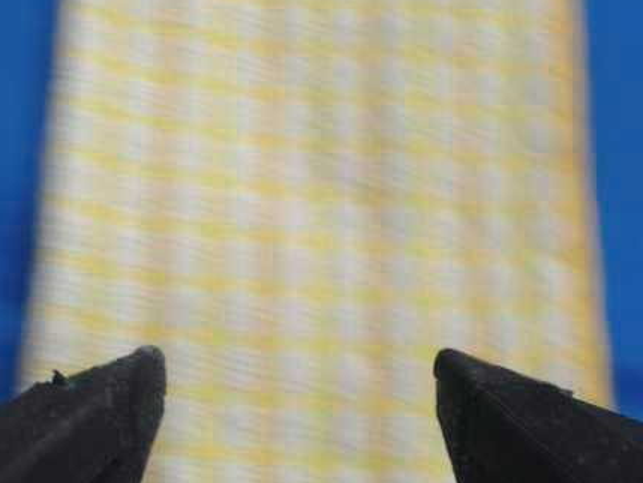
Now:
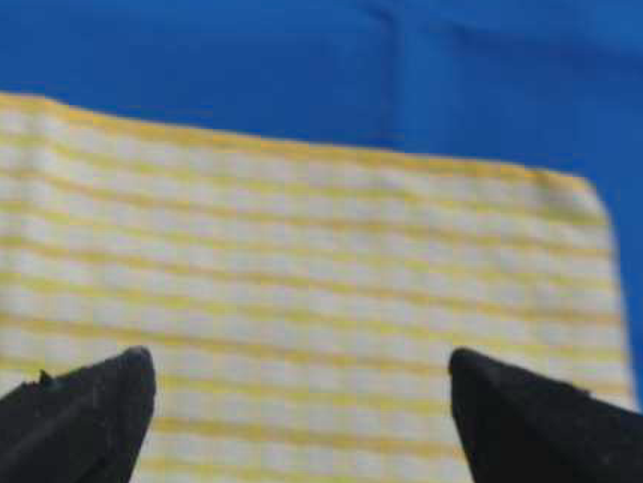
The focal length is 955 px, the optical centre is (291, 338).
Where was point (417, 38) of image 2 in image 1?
out of view
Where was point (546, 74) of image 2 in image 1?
out of view
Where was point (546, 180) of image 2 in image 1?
out of view
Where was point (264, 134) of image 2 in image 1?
out of view
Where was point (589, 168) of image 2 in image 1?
out of view
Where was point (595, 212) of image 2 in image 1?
out of view
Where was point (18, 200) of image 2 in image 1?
out of view
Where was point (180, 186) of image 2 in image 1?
out of view
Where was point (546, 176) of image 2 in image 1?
out of view
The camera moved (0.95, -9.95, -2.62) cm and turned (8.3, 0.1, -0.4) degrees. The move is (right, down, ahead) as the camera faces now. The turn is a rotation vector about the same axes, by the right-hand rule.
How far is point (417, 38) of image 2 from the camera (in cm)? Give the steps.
In image 1: out of view, so can't triangulate
Estimated depth ~ 37.3 cm
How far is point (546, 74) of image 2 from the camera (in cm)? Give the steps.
In image 1: out of view, so can't triangulate
Estimated depth ~ 37.6 cm
